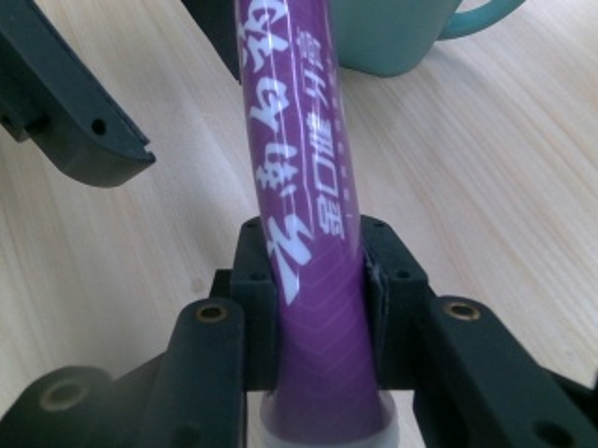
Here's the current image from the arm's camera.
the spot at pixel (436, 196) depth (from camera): 208 mm
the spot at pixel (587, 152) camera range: 233 mm
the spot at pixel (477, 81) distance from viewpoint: 248 mm
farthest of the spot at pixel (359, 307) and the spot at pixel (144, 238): the spot at pixel (144, 238)
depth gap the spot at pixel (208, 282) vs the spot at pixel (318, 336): 94 mm
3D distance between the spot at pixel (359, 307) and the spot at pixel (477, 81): 216 mm
